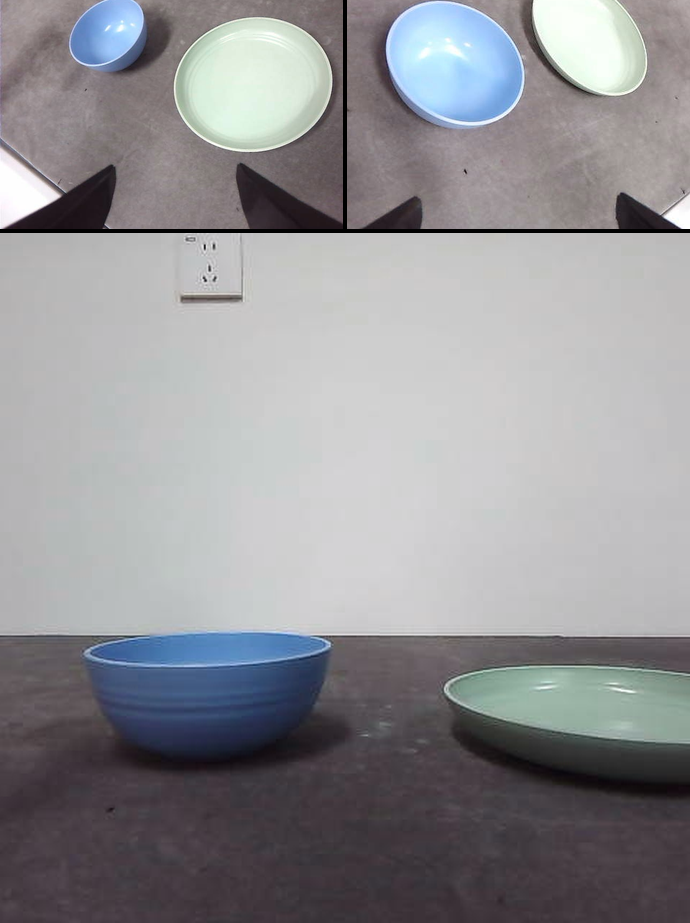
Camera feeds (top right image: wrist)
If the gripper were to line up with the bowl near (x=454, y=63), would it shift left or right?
left
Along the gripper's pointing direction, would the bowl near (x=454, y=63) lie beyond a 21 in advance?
nope
